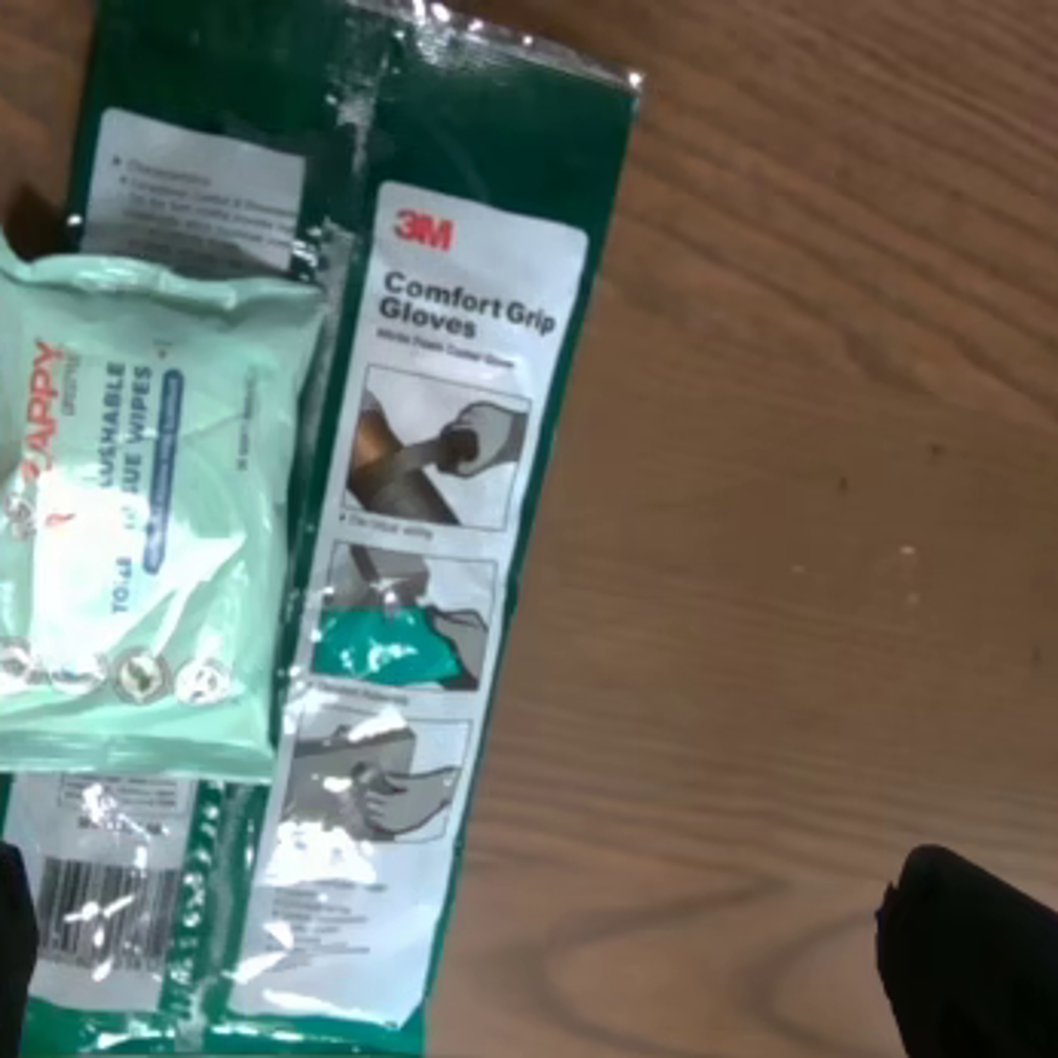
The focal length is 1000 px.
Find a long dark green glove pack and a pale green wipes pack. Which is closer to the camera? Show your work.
Long dark green glove pack: at (359, 148), depth: about 25.0 cm
Pale green wipes pack: at (148, 362), depth: about 22.5 cm
Comparison: 22.5 < 25.0
Closer: pale green wipes pack
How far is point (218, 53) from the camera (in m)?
0.239
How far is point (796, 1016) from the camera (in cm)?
37.6
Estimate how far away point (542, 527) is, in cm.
30.0
